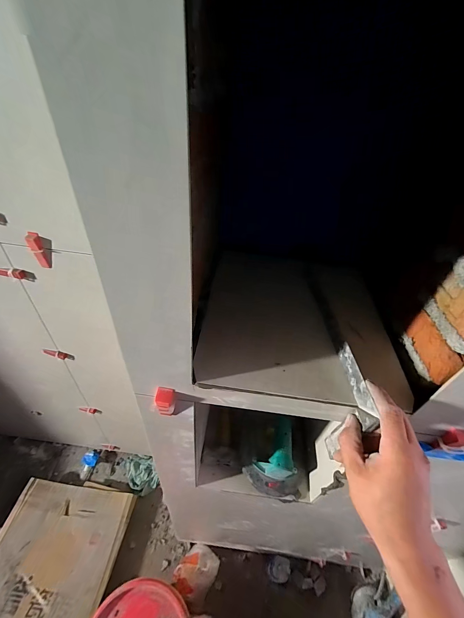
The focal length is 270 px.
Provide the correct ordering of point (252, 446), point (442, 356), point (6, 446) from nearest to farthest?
point (442, 356) → point (252, 446) → point (6, 446)

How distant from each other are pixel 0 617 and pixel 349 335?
1464 mm

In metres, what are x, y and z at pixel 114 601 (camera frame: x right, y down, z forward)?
(-0.348, 0.869, 0.793)

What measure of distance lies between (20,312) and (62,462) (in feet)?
2.606

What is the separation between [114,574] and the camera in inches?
41.75

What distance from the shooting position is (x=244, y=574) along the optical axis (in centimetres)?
110.2

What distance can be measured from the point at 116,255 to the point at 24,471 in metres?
1.713

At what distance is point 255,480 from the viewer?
0.587 metres

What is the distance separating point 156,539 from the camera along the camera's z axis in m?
1.158

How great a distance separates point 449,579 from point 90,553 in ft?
4.273

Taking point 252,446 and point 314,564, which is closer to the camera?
point 252,446

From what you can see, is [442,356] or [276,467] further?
[276,467]

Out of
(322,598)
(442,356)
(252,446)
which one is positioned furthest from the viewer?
(322,598)

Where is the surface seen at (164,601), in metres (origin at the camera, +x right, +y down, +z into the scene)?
(-0.205, 0.887, 0.809)

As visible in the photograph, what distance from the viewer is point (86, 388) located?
46.67 inches

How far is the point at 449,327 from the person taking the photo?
11.93 inches

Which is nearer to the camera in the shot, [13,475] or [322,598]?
[322,598]

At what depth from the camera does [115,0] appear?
12.2 centimetres

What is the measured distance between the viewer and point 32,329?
107.7 cm

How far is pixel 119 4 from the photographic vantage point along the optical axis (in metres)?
0.122

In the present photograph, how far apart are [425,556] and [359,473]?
77 millimetres

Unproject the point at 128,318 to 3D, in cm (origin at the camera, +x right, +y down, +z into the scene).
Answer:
(-10.0, 1.0, 25.7)

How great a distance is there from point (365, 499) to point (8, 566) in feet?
4.683
